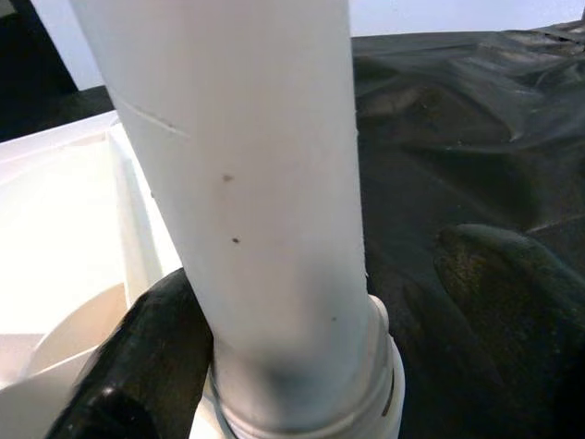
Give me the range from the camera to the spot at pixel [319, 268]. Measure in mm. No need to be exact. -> The depth is 61mm.
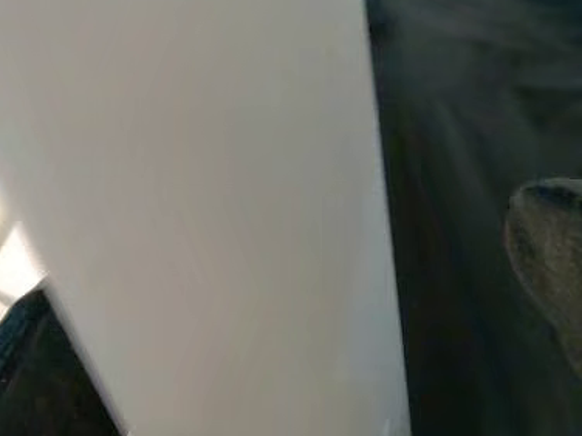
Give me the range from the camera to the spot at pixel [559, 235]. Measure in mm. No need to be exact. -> The depth is 89mm.
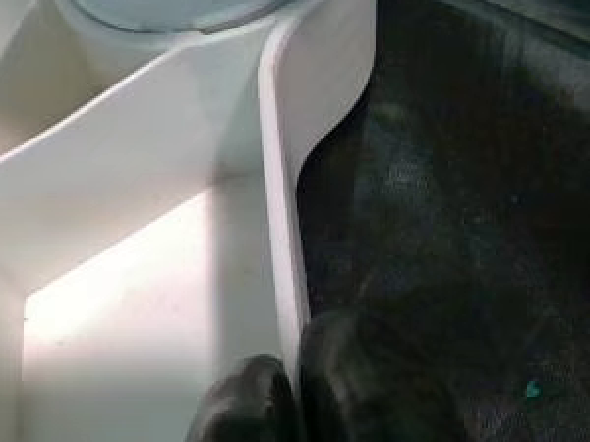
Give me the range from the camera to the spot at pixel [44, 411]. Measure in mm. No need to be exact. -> The depth is 145mm.
